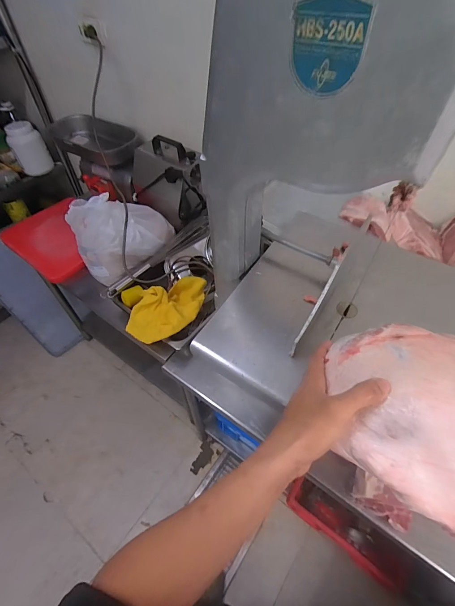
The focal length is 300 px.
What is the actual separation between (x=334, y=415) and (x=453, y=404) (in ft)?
0.32

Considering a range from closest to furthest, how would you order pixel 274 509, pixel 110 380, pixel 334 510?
1. pixel 334 510
2. pixel 274 509
3. pixel 110 380

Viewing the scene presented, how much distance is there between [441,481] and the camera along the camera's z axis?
0.25m

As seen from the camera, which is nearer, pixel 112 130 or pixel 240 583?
pixel 240 583

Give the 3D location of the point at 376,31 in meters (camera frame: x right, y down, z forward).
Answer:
(0.114, -0.208, 0.231)

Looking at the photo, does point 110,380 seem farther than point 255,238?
Yes

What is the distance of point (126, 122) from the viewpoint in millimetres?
1269

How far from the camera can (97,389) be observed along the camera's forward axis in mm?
1781

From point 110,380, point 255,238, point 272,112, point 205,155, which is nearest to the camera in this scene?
point 272,112

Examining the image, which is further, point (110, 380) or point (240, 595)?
point (110, 380)

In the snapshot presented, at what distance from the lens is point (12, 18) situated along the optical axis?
1323 millimetres

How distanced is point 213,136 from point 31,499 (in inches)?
73.49

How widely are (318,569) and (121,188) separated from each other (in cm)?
174.3

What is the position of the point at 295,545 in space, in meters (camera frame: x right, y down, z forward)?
(0.288, 1.030, 1.283)

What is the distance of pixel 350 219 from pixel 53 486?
1788mm

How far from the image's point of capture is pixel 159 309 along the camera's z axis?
88.0 centimetres

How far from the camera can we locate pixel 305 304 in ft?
1.78

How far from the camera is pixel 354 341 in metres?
0.36

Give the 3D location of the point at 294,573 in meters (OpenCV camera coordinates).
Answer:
(0.273, 1.109, 1.239)

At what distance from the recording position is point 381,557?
1058 mm

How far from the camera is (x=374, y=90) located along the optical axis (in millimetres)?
257

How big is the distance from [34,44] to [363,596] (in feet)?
9.01

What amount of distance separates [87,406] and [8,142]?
4.929ft
